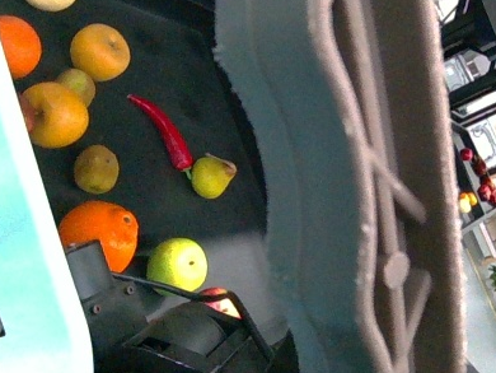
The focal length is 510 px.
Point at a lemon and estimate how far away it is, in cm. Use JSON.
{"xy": [97, 162], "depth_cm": 65.5}
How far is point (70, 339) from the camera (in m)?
0.215
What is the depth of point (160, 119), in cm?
83.2
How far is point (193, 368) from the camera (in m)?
0.260
